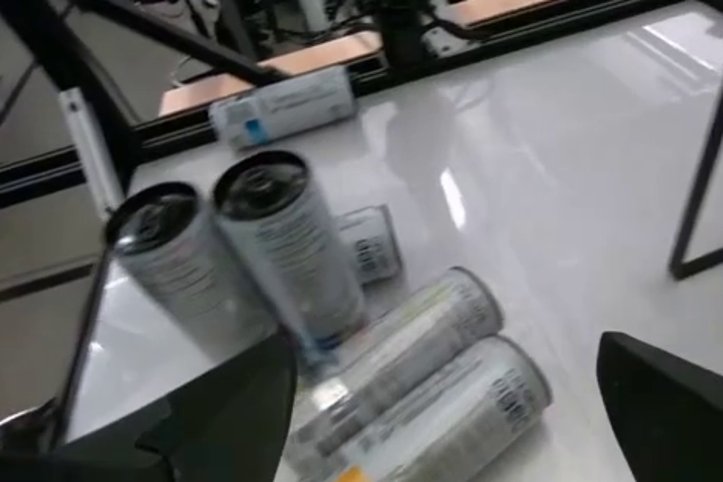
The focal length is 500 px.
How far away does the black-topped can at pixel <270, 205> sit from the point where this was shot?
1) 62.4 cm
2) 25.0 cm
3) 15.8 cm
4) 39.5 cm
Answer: 2)
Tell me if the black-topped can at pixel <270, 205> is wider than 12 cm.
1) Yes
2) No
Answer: 2)
